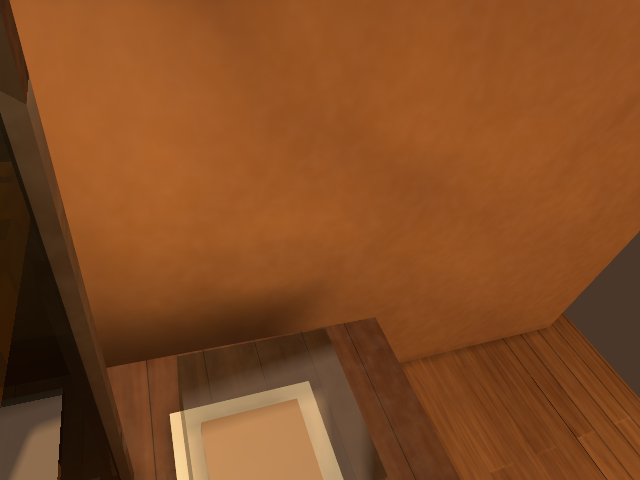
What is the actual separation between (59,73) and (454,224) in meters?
1.239

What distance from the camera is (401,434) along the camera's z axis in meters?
1.075

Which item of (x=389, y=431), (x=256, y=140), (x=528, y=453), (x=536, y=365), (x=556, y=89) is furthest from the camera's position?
(x=536, y=365)

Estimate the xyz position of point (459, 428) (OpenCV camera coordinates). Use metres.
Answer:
(0.667, 0.902, 2.032)

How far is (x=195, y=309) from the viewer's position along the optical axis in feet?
4.455

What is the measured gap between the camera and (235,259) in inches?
49.61

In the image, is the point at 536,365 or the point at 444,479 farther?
the point at 536,365

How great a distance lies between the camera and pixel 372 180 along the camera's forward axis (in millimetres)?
1226

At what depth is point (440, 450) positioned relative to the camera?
1065mm

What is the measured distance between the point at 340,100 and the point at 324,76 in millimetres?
77

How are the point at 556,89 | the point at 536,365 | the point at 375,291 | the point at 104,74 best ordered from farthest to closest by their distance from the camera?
the point at 536,365 → the point at 375,291 → the point at 556,89 → the point at 104,74

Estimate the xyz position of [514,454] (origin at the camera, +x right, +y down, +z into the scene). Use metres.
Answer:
(0.912, 1.006, 1.991)

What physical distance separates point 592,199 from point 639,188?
260 mm

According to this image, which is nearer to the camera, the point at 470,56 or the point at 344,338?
the point at 470,56

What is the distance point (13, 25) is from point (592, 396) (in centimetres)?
283.4

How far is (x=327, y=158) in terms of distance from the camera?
111.3cm

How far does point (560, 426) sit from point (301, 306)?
1580 mm

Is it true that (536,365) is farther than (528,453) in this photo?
Yes

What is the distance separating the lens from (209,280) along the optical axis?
128.5 cm

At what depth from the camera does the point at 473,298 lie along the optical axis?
1996 mm

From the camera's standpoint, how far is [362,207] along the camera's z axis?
4.238ft

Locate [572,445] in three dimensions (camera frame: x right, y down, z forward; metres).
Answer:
(1.239, 1.009, 2.085)

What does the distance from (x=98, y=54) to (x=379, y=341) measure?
998 millimetres
